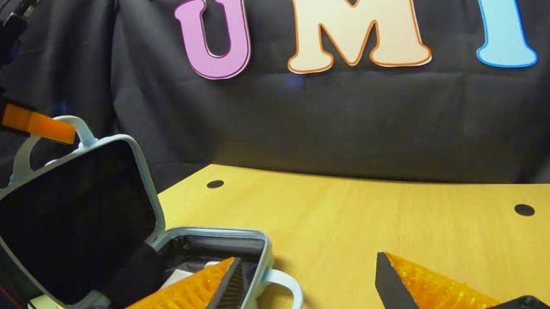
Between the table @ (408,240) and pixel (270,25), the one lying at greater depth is pixel (270,25).
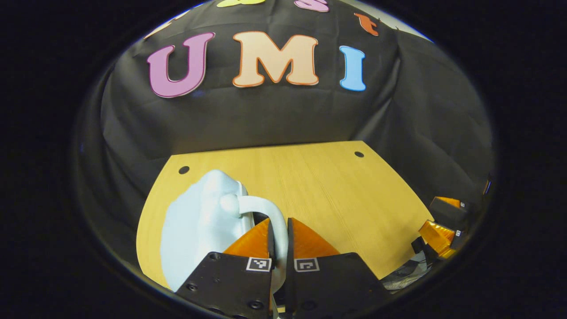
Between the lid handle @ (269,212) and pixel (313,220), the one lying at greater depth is pixel (313,220).
